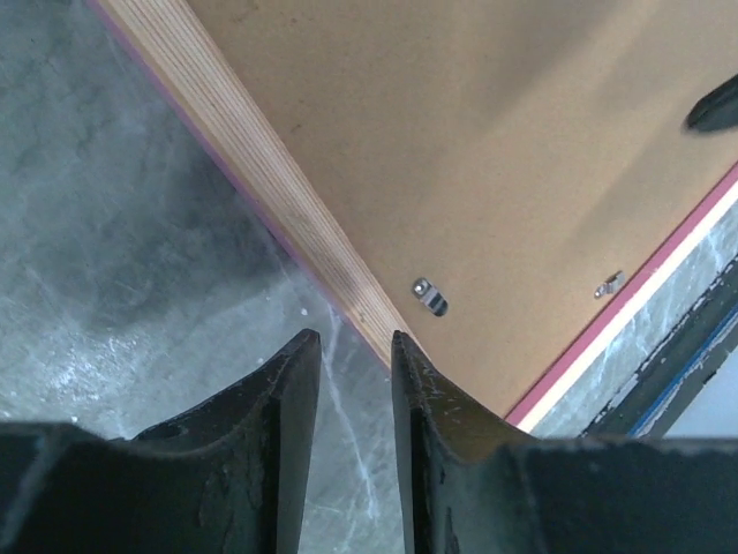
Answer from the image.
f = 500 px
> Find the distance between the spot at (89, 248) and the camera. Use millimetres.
Somewhere near 134 mm.
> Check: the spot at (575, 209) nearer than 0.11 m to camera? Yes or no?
no
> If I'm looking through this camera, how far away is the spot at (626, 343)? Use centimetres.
Looks like 33.3 cm.
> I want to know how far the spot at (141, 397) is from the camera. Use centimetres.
The depth is 15.7 cm.
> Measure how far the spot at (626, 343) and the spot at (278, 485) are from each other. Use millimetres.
They're about 312 mm apart.
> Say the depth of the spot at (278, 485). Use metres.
Approximately 0.085 m.
